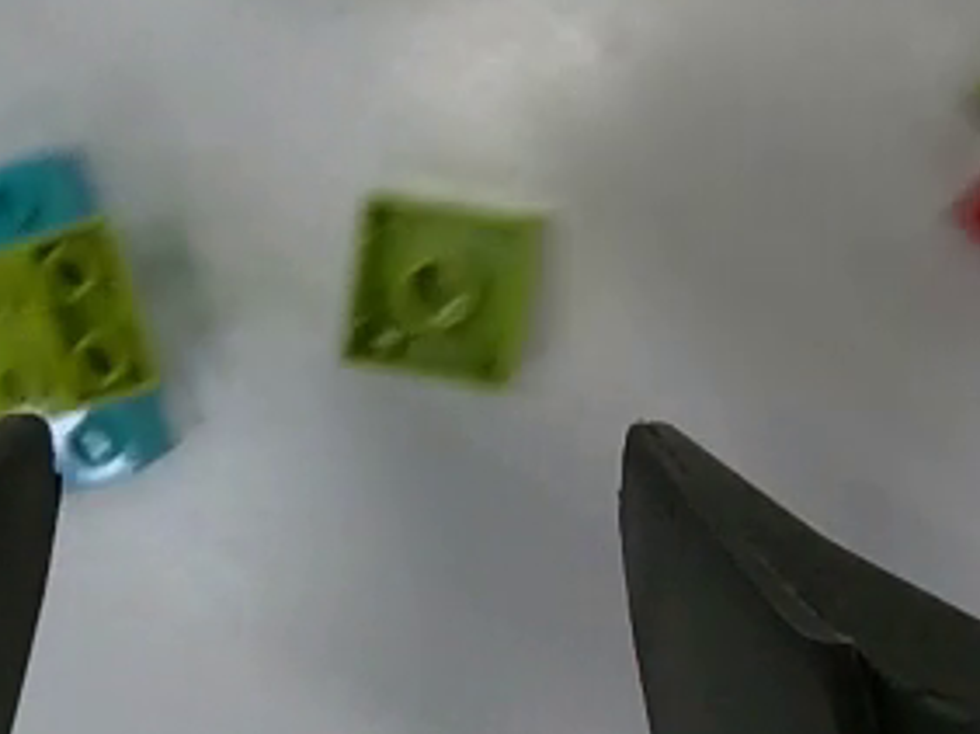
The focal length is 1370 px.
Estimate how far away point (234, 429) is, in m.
0.275
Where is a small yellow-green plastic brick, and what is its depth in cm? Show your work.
Pixel: (443, 269)
Opposite edges: (356, 279), (528, 303)
Span in the image = √((528 − 356)² + (303 − 279)²) = 174 px
Physical span ≈ 3.1 cm
Depth = focal length × physical span ÷ span in the image = 1370 × 3.1 ÷ 174 = 24.4 cm
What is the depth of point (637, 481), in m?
0.138
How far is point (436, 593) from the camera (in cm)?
27.1
